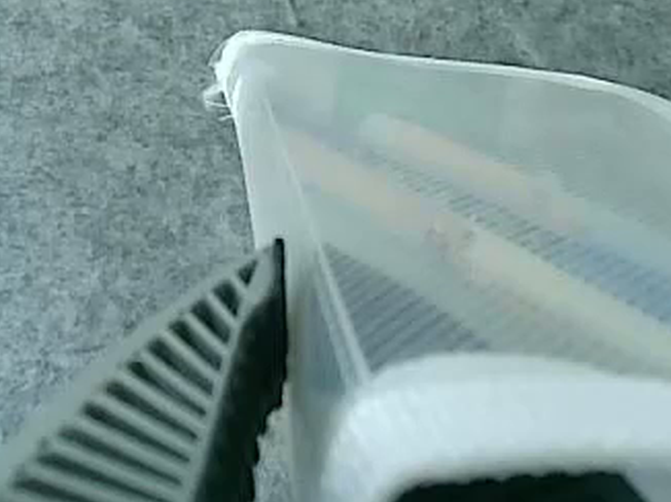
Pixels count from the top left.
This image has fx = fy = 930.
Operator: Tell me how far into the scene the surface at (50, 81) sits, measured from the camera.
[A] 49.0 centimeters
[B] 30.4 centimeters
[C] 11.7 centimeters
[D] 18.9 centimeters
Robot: [B] 30.4 centimeters
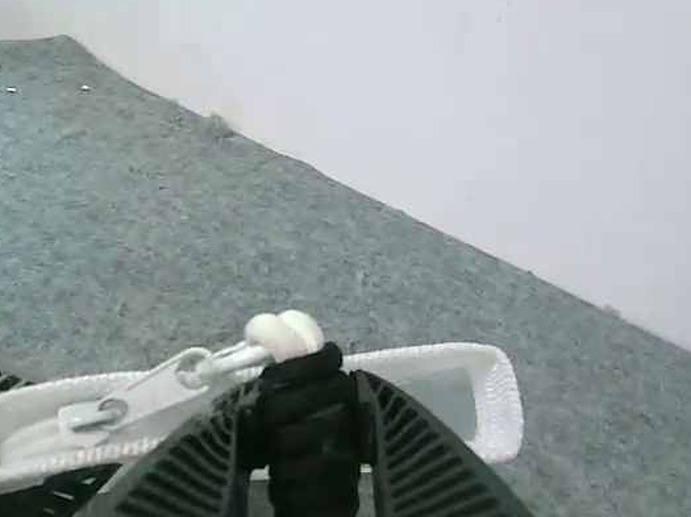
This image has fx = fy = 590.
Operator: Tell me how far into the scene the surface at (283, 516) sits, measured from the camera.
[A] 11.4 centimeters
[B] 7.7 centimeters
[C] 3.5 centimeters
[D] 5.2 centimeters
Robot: [A] 11.4 centimeters
